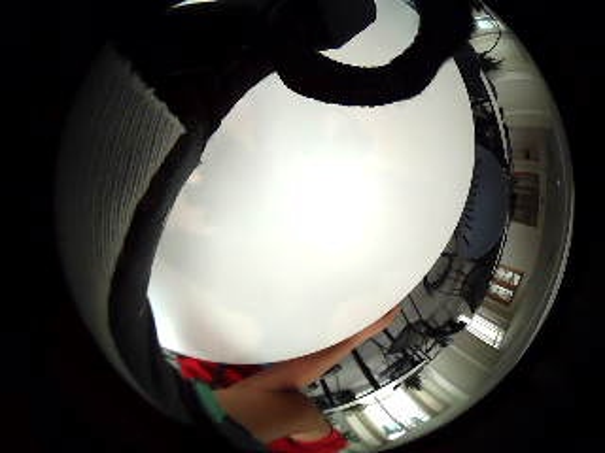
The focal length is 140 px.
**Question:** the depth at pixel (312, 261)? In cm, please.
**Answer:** 8.8 centimetres.

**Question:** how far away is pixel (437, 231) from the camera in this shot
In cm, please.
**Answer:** 12.2 centimetres.

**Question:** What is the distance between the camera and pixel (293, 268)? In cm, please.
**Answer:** 8.6 centimetres.

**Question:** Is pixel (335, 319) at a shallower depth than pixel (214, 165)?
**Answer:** No.

